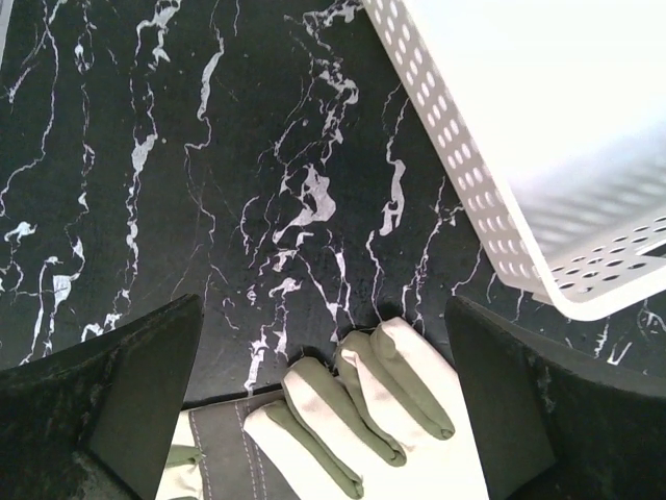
Determine whether the glove at column 370, row 434 is within 0.24 m of the end-effector fingertips. Yes or no?
Yes

